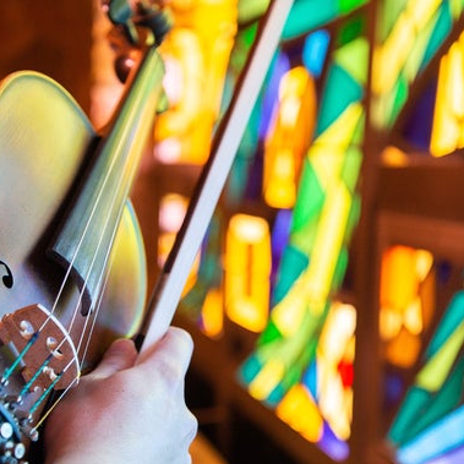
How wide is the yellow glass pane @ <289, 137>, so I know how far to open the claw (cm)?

About 5.4 cm.

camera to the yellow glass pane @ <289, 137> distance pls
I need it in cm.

155.2 cm from the camera.

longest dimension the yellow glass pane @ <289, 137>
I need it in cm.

Roughly 18.4 cm.

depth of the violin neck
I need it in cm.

The depth is 67.5 cm.

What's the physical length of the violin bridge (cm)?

Best guess, 4.3 cm.

